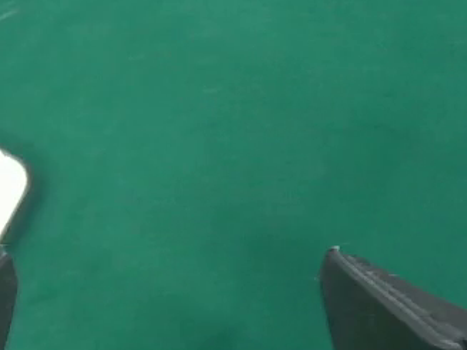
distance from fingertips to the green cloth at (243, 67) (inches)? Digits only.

7.2

